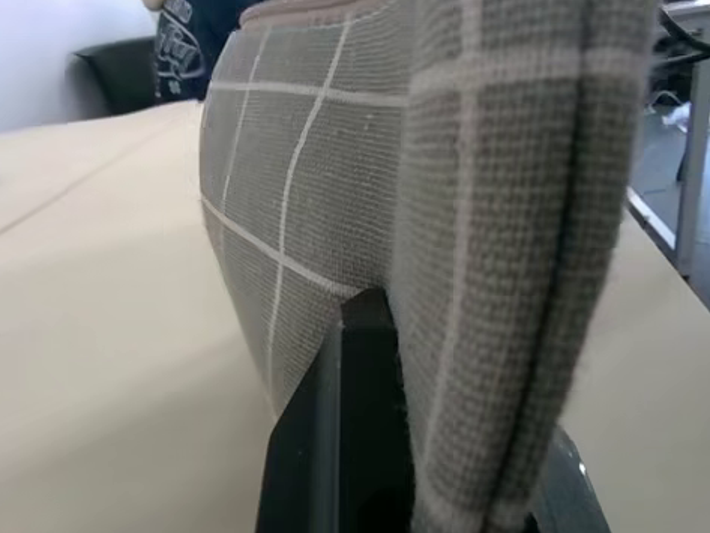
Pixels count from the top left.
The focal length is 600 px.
direct distance the spot at pixel (371, 298)–the plaid fabric seen at (324, 182): 0.025 metres
the spot at pixel (290, 242) camera depth: 0.107 metres
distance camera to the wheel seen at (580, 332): not found
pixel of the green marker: no green marker in view
